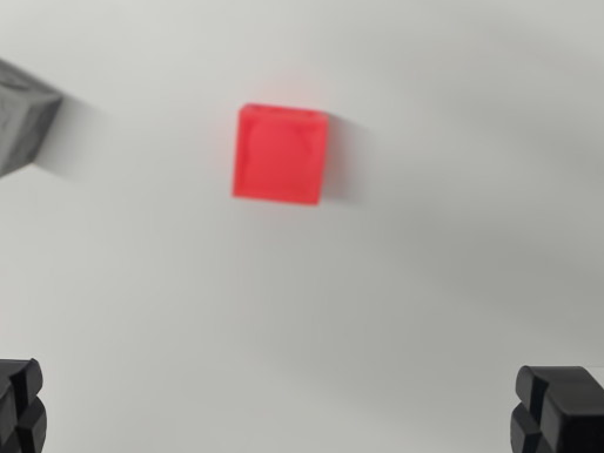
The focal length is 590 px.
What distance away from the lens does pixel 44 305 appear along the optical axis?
436 mm

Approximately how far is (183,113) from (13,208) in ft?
0.456

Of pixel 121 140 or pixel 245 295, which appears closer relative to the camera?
pixel 121 140

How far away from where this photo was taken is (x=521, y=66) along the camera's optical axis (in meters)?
0.395

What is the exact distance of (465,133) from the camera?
40.7cm

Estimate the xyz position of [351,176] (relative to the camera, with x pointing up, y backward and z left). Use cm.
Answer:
(3.5, -41.4, -3.5)

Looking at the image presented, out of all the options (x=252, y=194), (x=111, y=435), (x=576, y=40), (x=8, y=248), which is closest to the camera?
(x=252, y=194)

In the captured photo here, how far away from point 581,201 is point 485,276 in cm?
8.3

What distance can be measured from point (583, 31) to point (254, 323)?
0.981 feet

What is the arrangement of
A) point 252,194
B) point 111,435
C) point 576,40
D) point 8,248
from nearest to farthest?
point 252,194, point 576,40, point 8,248, point 111,435

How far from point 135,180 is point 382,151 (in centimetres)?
17.2

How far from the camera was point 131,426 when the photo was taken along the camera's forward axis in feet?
1.527

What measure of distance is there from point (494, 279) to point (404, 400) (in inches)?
4.56

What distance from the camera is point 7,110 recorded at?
1.145 feet

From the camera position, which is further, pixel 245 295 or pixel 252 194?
pixel 245 295

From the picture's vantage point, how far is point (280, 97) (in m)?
0.399

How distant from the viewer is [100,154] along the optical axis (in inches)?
16.01

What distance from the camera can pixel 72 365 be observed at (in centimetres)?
45.0

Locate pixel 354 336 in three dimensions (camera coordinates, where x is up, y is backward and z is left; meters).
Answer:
(-0.082, -0.447, -0.039)

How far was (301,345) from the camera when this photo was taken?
1.470 feet

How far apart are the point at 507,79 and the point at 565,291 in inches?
6.33

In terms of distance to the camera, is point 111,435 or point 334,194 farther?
point 111,435

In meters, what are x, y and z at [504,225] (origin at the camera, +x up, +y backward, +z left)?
(0.000, -0.425, -0.143)
